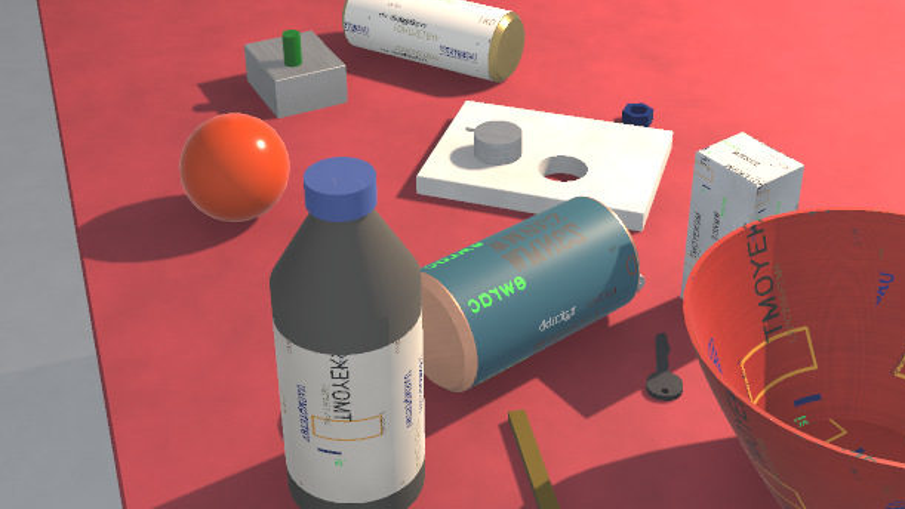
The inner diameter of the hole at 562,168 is 1.3 in.
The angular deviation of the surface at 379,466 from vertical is 0 degrees.
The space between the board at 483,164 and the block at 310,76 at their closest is 3.5 in.
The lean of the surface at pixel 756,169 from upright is 90 degrees.
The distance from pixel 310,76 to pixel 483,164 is 6.1 in.
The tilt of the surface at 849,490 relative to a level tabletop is 65 degrees.
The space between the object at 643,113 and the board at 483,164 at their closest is 0.7 in.
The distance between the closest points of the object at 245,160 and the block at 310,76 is 3.5 in.
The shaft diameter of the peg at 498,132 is 1.2 in.
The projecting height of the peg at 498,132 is 0.6 in.
